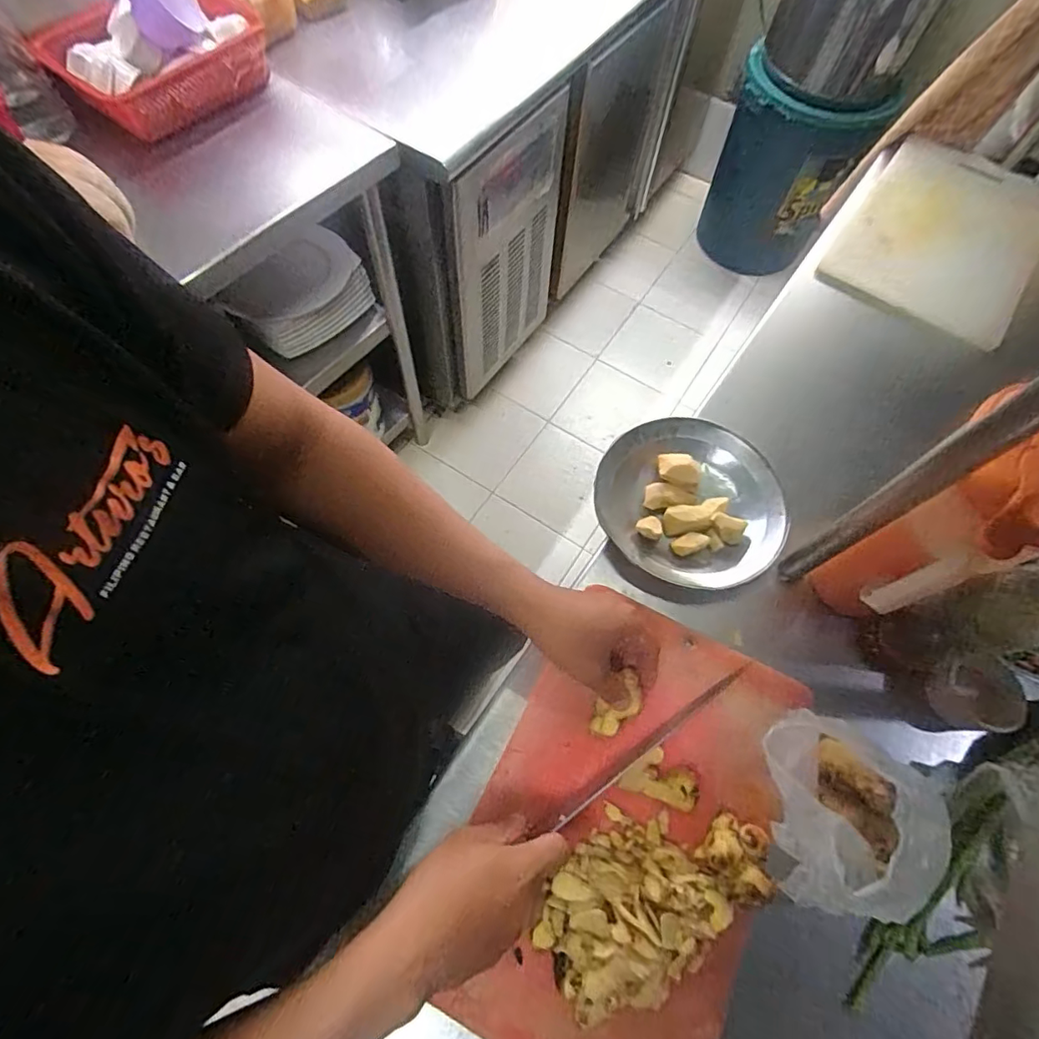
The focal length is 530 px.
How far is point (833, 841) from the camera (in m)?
0.38
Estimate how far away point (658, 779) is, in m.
0.45
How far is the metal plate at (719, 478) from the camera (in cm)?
58.1
